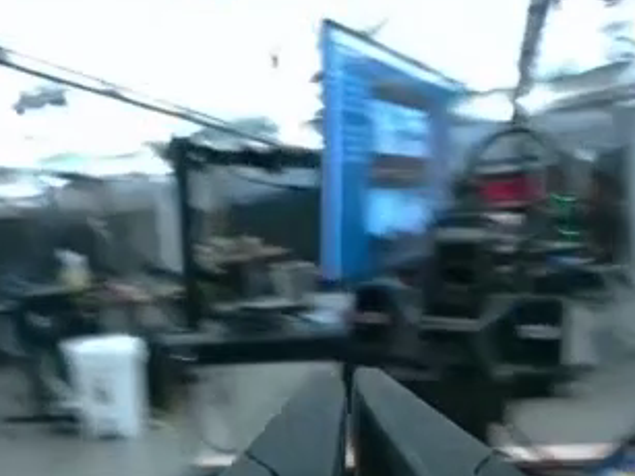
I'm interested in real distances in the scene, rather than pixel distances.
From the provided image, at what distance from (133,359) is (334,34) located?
3319 mm

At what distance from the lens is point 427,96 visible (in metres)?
1.44

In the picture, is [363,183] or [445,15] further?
[445,15]

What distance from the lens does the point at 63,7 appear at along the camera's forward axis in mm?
4378

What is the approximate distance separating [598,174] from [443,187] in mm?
3924

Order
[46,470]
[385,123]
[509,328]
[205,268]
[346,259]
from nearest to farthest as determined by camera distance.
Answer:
[509,328], [346,259], [385,123], [205,268], [46,470]

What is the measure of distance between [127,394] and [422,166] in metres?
3.12

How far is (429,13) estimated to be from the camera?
471.1 centimetres

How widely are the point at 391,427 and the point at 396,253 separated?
1244 mm

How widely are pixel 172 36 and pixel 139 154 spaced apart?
92.4 cm

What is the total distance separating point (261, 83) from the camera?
482.5 cm

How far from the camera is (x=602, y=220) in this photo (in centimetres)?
508.4

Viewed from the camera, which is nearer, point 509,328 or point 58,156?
point 509,328

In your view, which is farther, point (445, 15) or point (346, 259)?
point (445, 15)

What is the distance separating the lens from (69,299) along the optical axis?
4.49 m

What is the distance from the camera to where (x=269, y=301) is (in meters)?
1.49

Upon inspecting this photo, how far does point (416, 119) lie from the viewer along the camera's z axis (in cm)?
139.0

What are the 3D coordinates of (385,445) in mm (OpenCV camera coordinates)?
(8, 25, 81)

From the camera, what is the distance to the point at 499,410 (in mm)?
740

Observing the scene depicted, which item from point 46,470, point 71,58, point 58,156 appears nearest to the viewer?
point 46,470

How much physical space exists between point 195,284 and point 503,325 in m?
0.88

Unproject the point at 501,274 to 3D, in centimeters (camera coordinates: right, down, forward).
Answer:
(16.5, 3.4, 61.2)

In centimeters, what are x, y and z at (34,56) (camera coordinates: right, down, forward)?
(-188.6, -119.9, 443.5)
